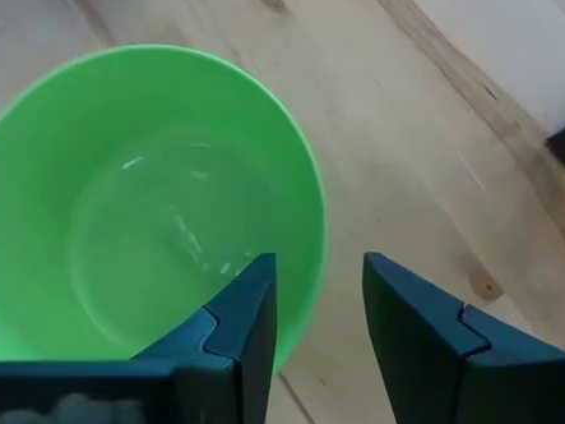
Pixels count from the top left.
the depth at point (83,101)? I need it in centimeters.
About 14.7 cm.
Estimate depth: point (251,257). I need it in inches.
It's about 6.4 in away.
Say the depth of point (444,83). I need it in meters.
About 0.165 m from the camera.
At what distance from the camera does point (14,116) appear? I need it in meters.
I'd estimate 0.137 m.
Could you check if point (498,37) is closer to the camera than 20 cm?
yes
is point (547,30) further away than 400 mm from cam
no
